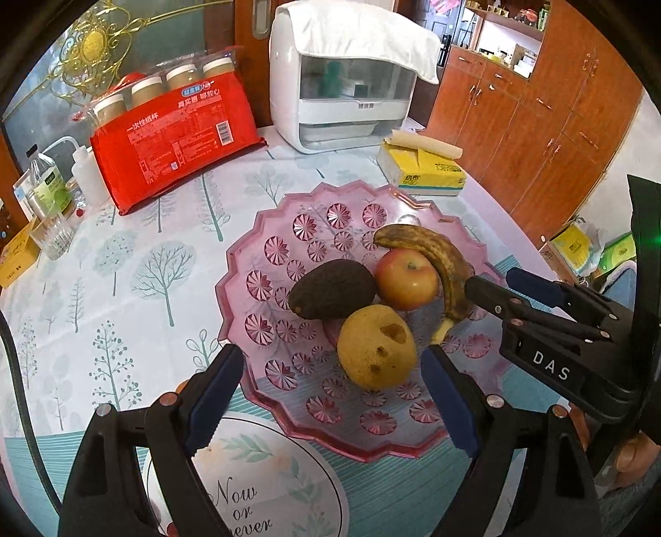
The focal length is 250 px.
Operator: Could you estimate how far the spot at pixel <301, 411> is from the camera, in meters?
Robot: About 0.160 meters from the camera.
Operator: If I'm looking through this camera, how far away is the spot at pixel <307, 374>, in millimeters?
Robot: 203 millimeters from the camera.
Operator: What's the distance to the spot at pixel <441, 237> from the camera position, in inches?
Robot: About 9.8 inches from the camera.
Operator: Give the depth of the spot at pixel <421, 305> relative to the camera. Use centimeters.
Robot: I'd estimate 23.7 centimeters.
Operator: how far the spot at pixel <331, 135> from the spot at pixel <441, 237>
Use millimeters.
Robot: 299 millimeters or so.
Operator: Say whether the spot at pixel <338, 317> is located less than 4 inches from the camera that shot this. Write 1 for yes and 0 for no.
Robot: 0
